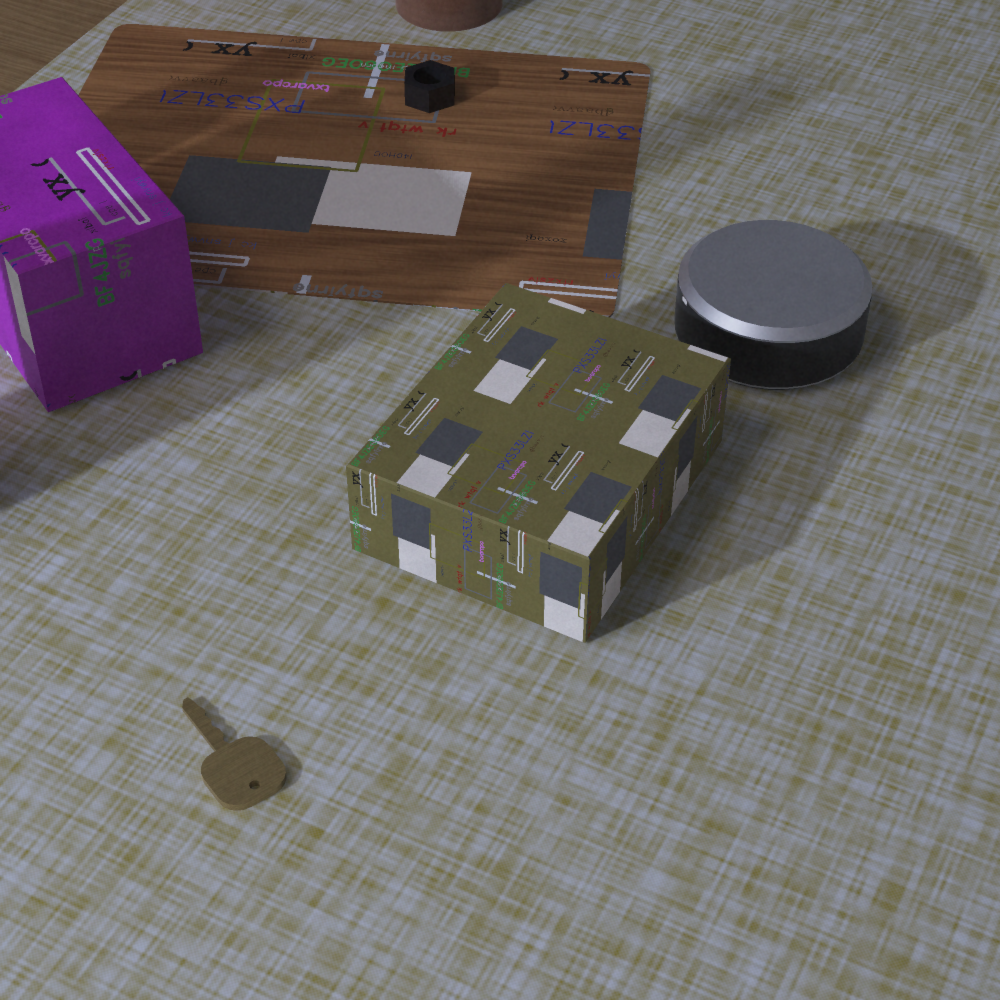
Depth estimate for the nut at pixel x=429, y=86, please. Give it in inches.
38.5 inches
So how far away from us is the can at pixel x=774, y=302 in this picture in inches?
32.3 inches
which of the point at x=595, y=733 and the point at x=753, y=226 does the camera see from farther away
The point at x=753, y=226
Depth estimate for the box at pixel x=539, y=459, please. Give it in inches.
28.8 inches
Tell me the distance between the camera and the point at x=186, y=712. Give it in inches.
27.6 inches
